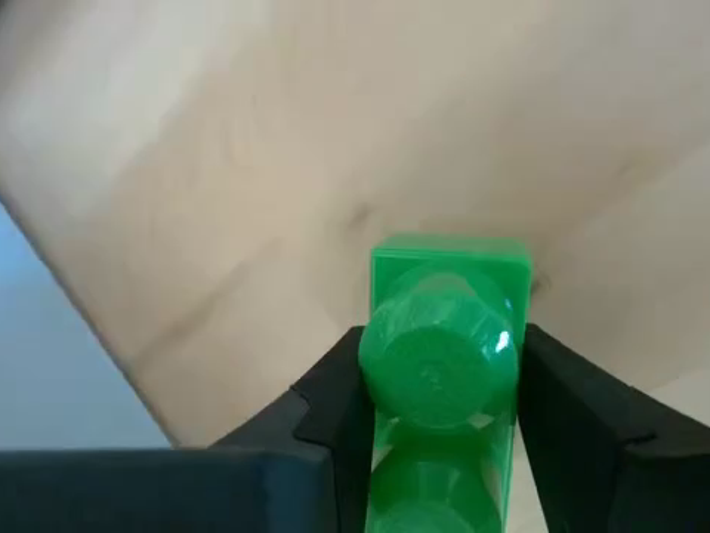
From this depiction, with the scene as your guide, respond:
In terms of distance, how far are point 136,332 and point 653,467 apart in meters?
0.155

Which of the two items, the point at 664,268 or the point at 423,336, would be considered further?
the point at 664,268

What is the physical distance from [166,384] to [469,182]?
0.388ft

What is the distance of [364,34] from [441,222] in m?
0.053

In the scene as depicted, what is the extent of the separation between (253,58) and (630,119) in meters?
0.099

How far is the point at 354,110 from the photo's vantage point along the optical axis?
12.9 cm

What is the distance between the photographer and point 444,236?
127mm

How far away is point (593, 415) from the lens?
63 millimetres

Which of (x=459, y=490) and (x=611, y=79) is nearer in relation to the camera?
(x=459, y=490)

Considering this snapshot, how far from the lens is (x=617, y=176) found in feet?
0.365

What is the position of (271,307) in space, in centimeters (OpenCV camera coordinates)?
(-2.5, 1.2, 14.7)

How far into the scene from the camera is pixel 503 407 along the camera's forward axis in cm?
8.0

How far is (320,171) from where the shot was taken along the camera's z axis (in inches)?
5.30

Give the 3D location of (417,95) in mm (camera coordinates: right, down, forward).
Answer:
(16, -44, 123)

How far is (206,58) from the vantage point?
5.48 inches

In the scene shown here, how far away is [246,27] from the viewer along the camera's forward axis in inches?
5.27

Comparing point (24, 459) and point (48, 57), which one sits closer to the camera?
point (24, 459)

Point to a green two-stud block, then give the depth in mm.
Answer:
[447, 319], 73 mm
